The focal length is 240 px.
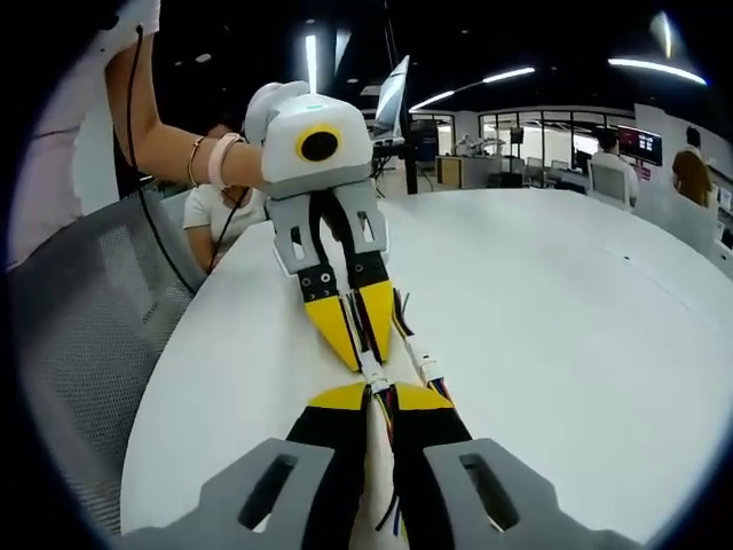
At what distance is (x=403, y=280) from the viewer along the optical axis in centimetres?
22.9

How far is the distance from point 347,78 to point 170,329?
511.6cm

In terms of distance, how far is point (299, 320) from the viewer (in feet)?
0.623

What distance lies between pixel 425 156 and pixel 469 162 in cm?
122.0

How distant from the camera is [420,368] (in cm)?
13.2

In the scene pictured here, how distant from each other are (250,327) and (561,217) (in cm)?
57.3

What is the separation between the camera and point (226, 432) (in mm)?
99

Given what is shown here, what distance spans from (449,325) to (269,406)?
0.131 metres

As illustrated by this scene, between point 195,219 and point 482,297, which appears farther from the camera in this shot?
point 195,219

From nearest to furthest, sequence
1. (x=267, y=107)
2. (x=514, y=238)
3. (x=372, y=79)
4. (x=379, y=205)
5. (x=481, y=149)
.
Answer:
(x=267, y=107) < (x=514, y=238) < (x=379, y=205) < (x=372, y=79) < (x=481, y=149)

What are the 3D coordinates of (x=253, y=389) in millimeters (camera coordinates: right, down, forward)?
(-77, 70, 130)

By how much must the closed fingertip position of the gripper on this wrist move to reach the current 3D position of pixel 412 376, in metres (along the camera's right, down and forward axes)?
(0.011, 0.001, 0.004)

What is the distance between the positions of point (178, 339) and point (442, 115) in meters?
6.798

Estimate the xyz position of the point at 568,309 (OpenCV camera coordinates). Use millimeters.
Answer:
(166, 26, 157)

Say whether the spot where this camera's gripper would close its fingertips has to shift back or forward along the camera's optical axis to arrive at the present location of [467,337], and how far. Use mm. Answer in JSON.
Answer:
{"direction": "forward", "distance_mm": 26}

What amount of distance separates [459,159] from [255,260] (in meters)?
5.007

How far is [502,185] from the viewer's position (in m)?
4.226

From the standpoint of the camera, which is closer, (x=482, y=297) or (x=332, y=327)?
(x=332, y=327)

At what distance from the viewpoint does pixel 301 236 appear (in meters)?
0.157

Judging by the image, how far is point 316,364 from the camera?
0.147 meters

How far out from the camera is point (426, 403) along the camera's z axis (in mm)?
86

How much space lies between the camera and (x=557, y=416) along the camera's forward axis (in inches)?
3.41

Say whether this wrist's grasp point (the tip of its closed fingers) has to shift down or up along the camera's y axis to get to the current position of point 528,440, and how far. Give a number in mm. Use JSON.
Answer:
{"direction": "down", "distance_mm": 24}

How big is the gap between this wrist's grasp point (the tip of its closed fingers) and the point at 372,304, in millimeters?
46

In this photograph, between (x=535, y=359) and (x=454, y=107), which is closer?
(x=535, y=359)

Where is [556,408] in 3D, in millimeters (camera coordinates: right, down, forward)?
(100, 71, 91)

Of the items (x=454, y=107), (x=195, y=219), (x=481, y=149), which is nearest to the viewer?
(x=195, y=219)
